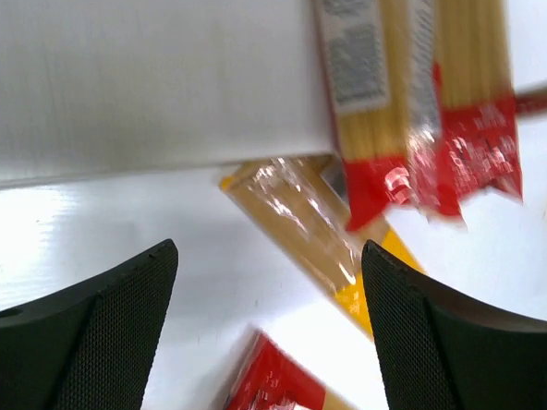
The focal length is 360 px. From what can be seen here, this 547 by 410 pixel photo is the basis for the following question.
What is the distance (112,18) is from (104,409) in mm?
173

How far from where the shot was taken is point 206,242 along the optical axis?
0.267 m

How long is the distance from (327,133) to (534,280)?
0.398 meters

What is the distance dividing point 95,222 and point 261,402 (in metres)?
0.172

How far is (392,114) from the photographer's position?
0.685 feet

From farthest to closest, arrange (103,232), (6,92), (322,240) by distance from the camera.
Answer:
(322,240), (103,232), (6,92)

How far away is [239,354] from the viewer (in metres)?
0.277

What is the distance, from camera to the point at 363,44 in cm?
21.0

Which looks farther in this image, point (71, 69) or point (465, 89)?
point (465, 89)

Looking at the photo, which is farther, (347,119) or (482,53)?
(482,53)

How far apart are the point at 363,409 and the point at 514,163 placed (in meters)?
0.247

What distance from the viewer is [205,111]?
0.198 metres

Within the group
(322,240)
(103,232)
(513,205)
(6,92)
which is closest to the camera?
(6,92)

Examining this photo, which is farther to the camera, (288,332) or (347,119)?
(288,332)

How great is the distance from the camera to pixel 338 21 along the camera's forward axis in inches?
8.44

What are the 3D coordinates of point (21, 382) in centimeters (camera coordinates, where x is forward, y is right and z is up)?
(6.3, -4.4, -3.1)

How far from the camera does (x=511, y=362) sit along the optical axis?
0.050 metres

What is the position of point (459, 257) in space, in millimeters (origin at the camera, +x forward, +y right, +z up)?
(388, 203, -57)

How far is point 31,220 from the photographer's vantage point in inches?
8.66

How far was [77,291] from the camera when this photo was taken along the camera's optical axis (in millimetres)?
93

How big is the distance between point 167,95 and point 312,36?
10.3 centimetres

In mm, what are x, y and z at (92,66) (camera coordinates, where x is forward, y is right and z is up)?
(175, -87, 67)

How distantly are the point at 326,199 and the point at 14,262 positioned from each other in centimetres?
20.9
